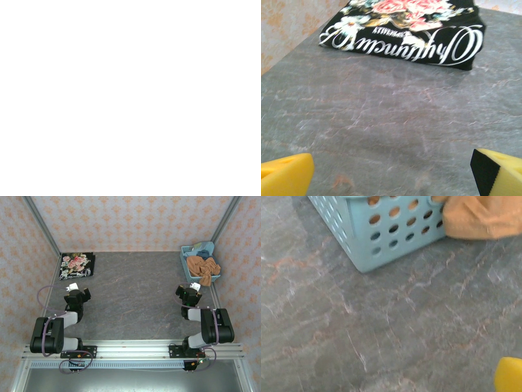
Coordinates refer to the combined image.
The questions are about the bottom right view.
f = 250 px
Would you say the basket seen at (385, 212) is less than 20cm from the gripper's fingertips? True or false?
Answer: true
